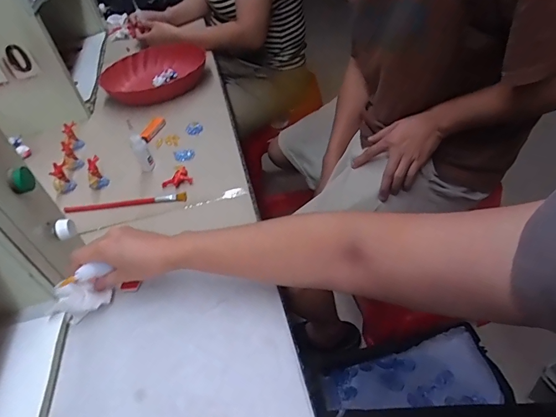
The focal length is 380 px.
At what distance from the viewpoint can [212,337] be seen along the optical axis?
1.329ft

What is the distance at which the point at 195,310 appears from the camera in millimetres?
433

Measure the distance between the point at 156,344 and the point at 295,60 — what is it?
950 millimetres

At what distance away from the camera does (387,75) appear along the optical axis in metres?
0.66

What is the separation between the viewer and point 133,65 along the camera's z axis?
0.94 metres

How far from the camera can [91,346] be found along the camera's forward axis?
16.56 inches

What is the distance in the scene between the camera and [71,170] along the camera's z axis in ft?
2.25

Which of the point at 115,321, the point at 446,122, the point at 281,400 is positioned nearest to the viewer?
the point at 281,400

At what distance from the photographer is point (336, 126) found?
2.811 feet

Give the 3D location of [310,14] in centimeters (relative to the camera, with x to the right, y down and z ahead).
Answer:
(11.5, -67.8, 134.1)

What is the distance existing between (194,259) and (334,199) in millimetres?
415

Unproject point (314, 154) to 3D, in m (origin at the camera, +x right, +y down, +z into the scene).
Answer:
(0.097, -0.145, 1.026)

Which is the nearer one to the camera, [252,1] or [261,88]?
[252,1]

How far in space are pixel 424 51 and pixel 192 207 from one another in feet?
1.30

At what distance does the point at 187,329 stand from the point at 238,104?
0.88 meters

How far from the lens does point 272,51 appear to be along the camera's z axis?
107.9cm

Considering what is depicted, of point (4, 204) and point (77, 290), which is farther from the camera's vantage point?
point (77, 290)

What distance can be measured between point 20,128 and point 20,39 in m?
0.18

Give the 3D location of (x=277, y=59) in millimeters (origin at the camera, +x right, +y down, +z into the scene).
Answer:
(-2, -429, 1103)

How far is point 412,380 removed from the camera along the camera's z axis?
98.3cm

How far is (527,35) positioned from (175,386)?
0.56 m

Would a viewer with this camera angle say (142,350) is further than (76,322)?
No

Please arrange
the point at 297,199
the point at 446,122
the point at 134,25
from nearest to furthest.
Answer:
1. the point at 446,122
2. the point at 134,25
3. the point at 297,199
